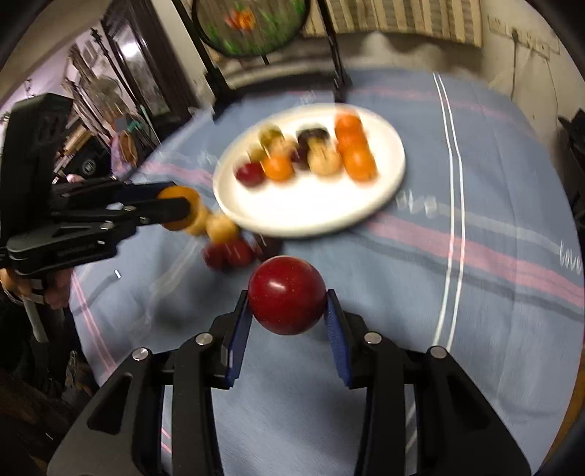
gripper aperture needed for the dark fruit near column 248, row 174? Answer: The dark fruit near column 248, row 174 is approximately 1.4 in in width.
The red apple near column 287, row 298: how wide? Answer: For the red apple near column 287, row 298, the width is 1.5 in.
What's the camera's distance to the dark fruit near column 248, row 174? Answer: The estimated depth of the dark fruit near column 248, row 174 from the camera is 11.0 in.
